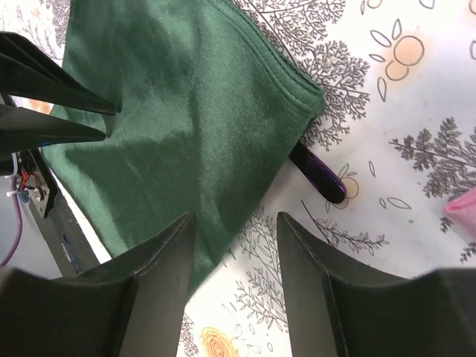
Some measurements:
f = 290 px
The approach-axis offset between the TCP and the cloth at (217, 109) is 0.053 m.
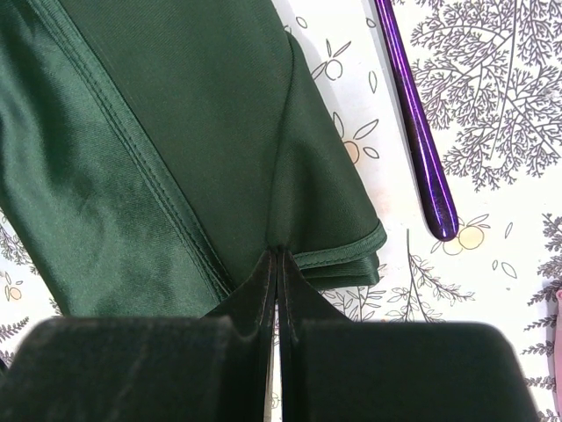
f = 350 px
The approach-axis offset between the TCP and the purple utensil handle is 0.011 m.
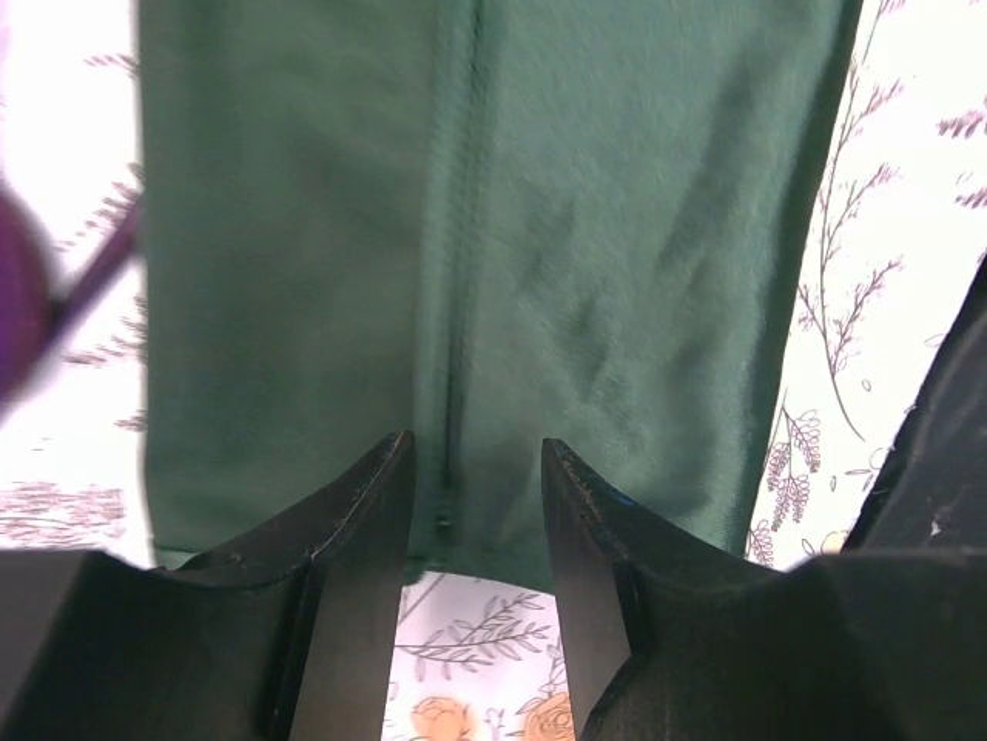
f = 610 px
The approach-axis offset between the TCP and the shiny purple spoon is 0.020 m.
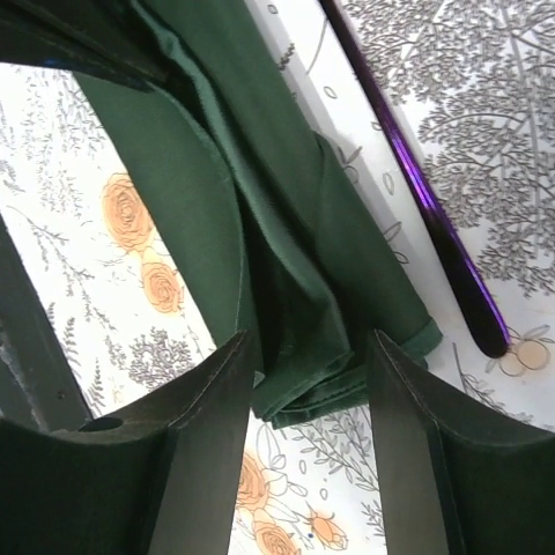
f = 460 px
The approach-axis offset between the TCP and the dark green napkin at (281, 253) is 0.030 m.
